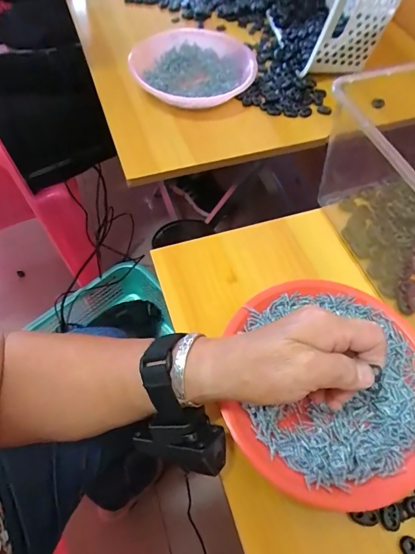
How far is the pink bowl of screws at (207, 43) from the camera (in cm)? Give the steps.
Edge pixels: (128, 68), (257, 68)
Actual size ≈ 20.1 cm
Size in pixels = 257 - 128 = 129 px
Focal length ≈ 370 px
Depth = focal length · actual size / size in pixels = 370 · 20.1 / 129 = 57.7 cm
